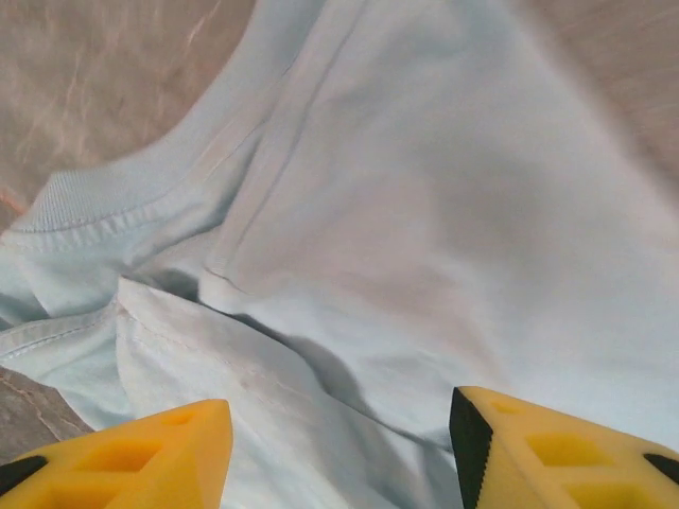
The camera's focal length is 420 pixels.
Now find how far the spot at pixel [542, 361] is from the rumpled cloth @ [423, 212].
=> 2.7 inches or so.
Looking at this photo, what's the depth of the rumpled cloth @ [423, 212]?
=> Looks like 5.7 inches.
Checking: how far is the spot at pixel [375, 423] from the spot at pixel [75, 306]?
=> They're about 4.8 inches apart.
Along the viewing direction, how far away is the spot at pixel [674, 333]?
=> Its depth is about 5.7 inches.
